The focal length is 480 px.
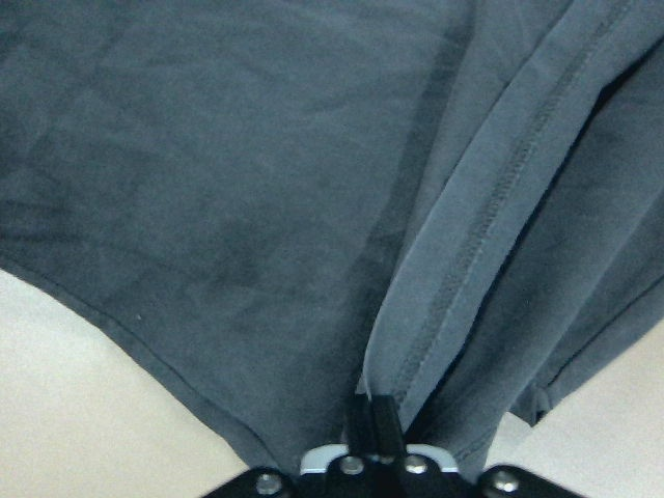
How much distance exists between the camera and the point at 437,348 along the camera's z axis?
0.476 ft

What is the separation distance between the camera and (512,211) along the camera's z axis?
0.156 m

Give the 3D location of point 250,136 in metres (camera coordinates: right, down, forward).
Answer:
(-0.033, -0.044, 0.191)

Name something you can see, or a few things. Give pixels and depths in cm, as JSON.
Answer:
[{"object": "stitched hem", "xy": [467, 269], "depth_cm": 14.9}]

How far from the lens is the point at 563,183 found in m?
0.165

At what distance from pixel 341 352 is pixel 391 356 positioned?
3.1 cm

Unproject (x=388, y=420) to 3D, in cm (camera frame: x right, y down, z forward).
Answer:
(1.5, 4.6, 12.8)

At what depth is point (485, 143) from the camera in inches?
6.25

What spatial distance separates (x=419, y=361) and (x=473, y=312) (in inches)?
0.98

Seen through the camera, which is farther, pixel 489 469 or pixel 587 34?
pixel 587 34

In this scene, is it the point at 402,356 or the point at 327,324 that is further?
the point at 327,324

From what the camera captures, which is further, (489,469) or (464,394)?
(464,394)

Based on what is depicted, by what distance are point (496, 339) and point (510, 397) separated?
19mm

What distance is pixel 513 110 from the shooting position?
16.1cm

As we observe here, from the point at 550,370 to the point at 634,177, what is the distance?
0.236 feet

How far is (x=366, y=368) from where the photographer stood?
0.145 meters

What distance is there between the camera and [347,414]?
136 mm

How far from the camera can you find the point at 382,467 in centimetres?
10.8
